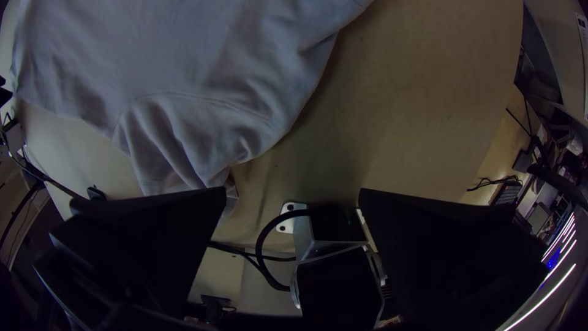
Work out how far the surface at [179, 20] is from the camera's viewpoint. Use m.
It's roughly 0.137 m from the lens.
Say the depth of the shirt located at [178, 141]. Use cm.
Depth: 17.9 cm.
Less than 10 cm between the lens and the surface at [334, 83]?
no
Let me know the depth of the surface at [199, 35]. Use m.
0.146 m from the camera.
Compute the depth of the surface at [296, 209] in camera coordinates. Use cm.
23.8 cm or so.
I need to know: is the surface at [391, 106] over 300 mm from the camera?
no
